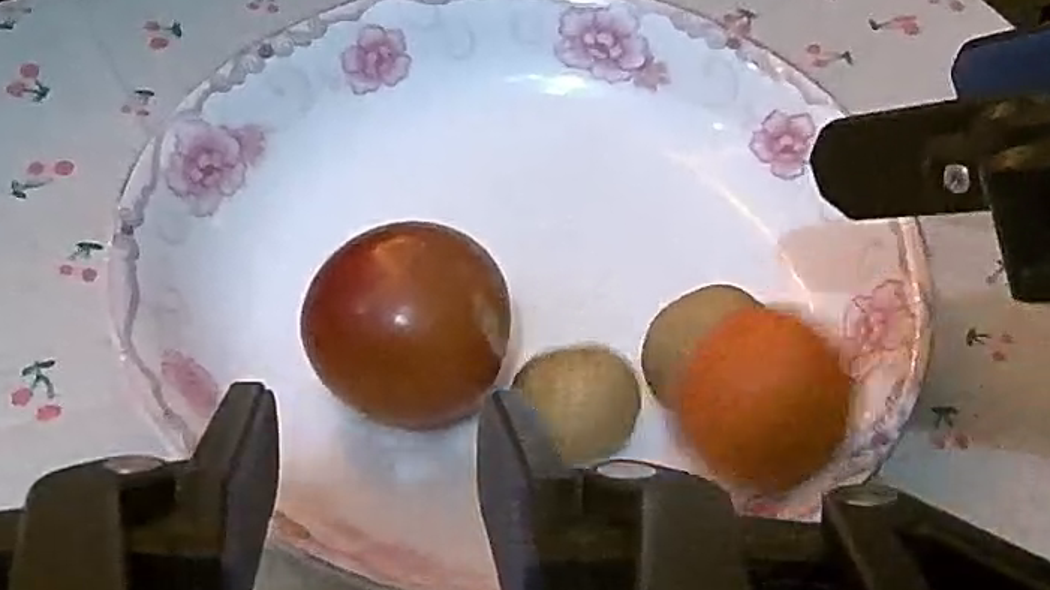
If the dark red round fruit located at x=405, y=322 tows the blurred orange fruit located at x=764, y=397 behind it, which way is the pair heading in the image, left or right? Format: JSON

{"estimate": "left"}

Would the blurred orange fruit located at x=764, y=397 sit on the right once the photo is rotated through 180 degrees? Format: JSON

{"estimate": "no"}

